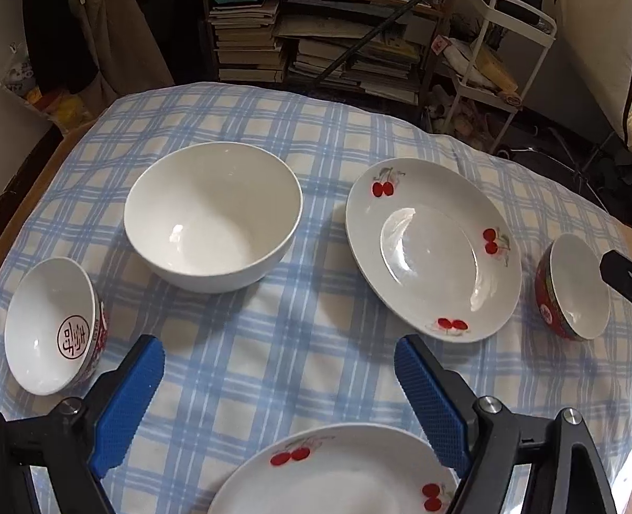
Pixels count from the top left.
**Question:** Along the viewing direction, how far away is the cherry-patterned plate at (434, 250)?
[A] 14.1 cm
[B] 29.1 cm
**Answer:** B

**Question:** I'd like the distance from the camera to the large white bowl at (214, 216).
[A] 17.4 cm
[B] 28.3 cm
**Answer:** B

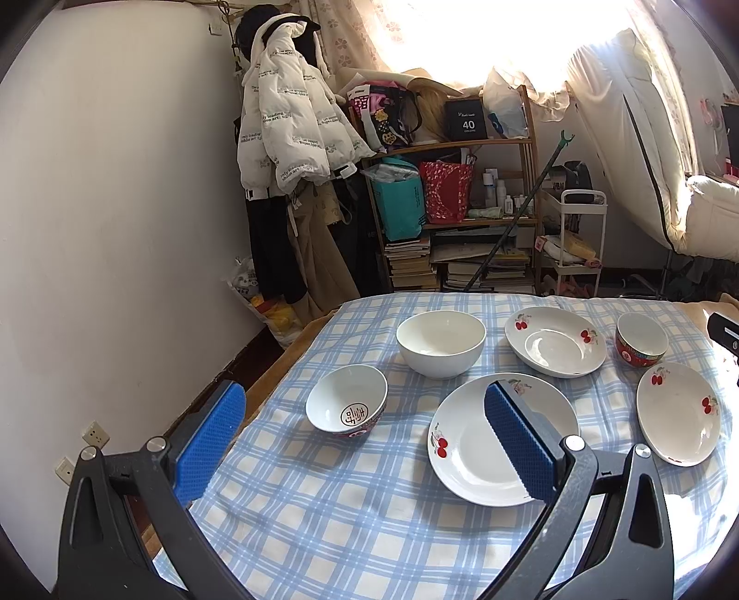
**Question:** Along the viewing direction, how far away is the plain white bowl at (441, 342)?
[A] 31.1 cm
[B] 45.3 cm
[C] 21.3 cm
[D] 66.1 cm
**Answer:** B

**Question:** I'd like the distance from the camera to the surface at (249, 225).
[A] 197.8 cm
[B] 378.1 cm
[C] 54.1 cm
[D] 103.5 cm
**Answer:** D

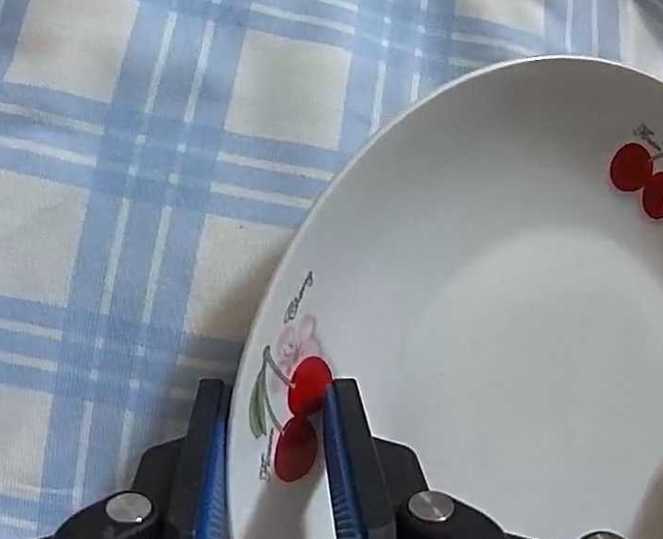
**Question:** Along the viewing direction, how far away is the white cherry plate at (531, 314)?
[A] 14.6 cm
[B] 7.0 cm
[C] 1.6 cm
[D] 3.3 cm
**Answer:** A

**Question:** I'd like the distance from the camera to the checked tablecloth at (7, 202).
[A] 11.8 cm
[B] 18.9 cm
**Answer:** A

